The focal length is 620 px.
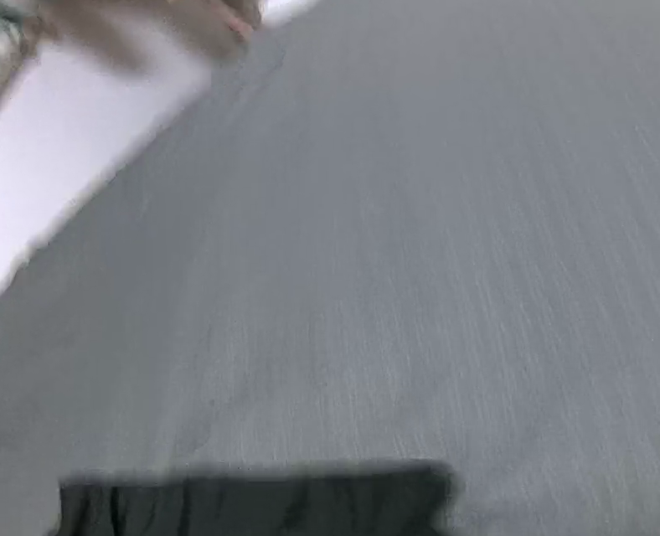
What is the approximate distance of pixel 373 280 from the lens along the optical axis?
8.12 inches

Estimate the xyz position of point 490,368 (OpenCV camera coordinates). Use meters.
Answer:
(0.042, 0.026, 0.159)

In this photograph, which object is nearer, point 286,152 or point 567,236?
point 567,236

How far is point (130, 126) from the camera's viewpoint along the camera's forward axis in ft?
4.037

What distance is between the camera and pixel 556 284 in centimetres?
15.8

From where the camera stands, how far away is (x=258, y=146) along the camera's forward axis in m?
0.312

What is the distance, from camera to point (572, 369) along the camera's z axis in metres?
0.143

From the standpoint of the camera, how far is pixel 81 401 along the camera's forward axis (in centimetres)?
32.5

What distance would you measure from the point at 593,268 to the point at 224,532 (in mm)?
135

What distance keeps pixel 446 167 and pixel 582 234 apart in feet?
0.205

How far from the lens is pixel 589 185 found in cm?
16.6

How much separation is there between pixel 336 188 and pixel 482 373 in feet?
0.367

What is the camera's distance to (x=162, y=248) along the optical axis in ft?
1.094

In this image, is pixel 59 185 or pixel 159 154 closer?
pixel 159 154

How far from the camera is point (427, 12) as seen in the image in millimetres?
273

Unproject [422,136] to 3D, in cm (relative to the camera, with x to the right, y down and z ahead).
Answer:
(3.3, -5.0, 22.7)

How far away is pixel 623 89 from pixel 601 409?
0.104 metres

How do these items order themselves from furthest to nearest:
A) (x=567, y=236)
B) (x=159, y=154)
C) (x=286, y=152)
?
(x=159, y=154)
(x=286, y=152)
(x=567, y=236)

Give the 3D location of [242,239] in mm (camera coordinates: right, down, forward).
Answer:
(-39, -13, 277)

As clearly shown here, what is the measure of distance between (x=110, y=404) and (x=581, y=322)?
0.772ft

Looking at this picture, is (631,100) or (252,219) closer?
(631,100)

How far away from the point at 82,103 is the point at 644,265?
1206 millimetres

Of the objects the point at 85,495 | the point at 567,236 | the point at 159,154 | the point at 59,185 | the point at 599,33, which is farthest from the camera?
the point at 59,185
